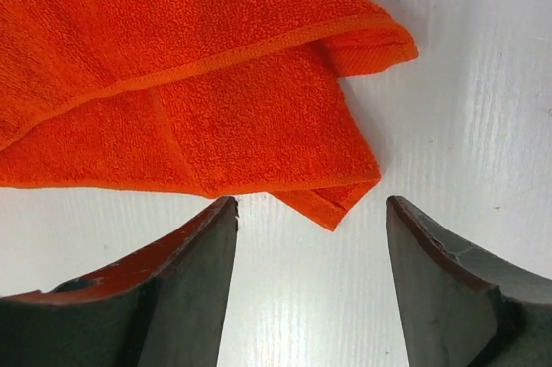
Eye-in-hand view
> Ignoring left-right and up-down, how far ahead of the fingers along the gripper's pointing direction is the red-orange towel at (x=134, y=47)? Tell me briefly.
That'd be 7.7 centimetres.
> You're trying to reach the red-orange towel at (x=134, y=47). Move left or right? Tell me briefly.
Hmm, left.
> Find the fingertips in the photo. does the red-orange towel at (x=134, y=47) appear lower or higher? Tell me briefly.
In the photo, the red-orange towel at (x=134, y=47) appears higher than the fingertips.
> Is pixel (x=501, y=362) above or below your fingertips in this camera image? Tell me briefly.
Pixel (x=501, y=362) appears below the fingertips in the camera image.
